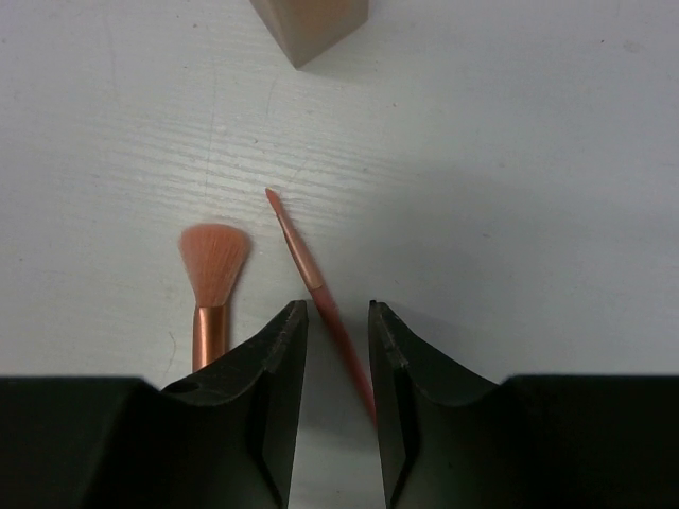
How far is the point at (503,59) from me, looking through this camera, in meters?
0.144 m
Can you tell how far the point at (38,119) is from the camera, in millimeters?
151 mm
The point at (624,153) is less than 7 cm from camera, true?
no
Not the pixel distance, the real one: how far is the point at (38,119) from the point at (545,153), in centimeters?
18.3 cm
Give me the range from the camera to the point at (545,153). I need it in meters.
0.145 m
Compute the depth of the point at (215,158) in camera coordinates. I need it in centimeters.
14.9 cm
